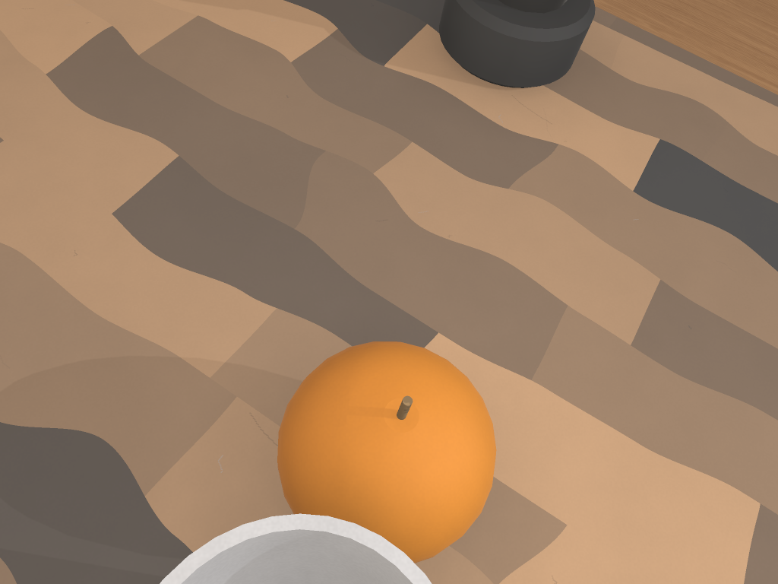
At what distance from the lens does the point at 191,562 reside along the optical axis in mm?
119

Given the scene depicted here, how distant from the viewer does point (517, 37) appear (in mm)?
290

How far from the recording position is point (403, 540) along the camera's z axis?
157 mm

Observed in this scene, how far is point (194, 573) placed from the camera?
11.9 centimetres

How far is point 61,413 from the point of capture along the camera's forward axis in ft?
0.67

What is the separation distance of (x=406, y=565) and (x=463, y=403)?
53 mm

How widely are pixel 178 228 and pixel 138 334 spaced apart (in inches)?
1.90

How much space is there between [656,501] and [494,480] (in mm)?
58

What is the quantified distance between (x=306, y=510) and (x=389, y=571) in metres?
0.04

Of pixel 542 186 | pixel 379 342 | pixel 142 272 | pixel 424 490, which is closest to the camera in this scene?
pixel 424 490

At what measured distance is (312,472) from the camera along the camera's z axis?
0.16 meters

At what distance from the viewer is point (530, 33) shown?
0.29 metres

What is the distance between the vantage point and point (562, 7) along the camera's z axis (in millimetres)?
300

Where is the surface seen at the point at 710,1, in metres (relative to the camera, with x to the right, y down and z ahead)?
(1.026, -0.926, 1.980)

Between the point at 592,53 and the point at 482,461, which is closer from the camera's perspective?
the point at 482,461

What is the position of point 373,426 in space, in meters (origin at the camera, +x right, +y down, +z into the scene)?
(-0.004, 0.034, 0.157)

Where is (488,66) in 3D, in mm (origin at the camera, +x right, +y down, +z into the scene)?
(49, -111, 307)

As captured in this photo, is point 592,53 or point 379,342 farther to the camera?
point 592,53

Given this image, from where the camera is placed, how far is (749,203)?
29.8 cm

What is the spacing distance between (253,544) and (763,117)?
34.1 cm

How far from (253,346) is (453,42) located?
0.19m

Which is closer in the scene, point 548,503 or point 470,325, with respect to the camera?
point 548,503

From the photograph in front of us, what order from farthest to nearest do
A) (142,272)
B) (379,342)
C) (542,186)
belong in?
1. (542,186)
2. (142,272)
3. (379,342)
